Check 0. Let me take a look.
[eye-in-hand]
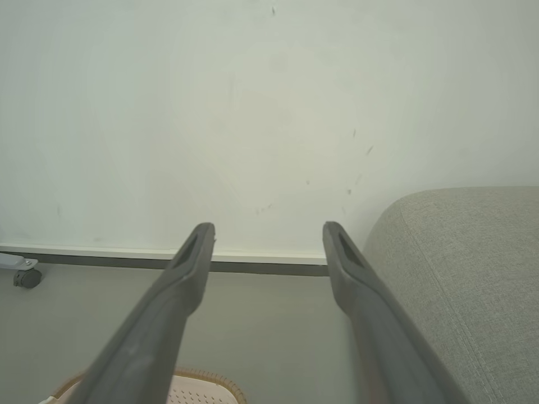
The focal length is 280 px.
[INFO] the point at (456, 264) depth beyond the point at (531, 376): 10.4 cm
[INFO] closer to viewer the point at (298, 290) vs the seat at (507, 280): the seat at (507, 280)
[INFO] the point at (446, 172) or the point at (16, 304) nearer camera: the point at (446, 172)
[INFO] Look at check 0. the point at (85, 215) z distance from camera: 71.7 cm
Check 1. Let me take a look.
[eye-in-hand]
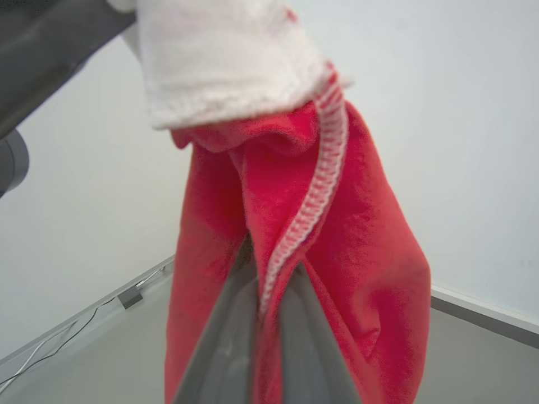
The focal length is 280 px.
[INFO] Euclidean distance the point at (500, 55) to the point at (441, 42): 8.6 cm
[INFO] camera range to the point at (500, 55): 37.7 cm
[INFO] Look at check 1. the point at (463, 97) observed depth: 42.9 cm
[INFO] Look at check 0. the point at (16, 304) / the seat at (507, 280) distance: 102.5 cm
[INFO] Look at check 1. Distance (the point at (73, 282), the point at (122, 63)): 57.9 cm
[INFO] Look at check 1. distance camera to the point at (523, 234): 43.0 cm
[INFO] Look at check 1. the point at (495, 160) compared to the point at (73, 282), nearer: the point at (495, 160)
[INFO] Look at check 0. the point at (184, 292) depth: 7.9 cm
